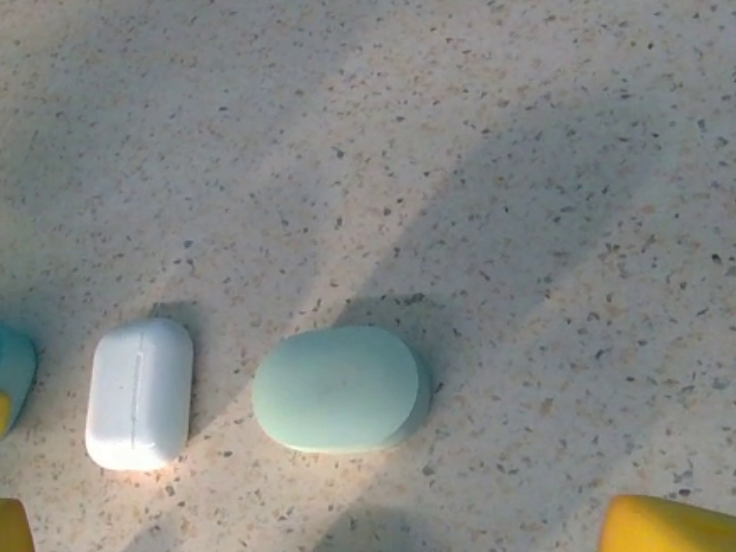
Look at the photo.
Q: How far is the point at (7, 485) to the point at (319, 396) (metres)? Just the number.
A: 0.164
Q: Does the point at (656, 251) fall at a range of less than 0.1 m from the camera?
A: Nope
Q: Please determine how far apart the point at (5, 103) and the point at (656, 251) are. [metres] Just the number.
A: 0.355
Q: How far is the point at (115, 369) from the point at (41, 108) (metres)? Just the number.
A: 0.191
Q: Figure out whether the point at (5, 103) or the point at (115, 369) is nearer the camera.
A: point at (115, 369)
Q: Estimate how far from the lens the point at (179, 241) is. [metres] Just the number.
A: 0.291
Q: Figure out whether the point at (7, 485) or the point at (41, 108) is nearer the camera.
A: point at (7, 485)
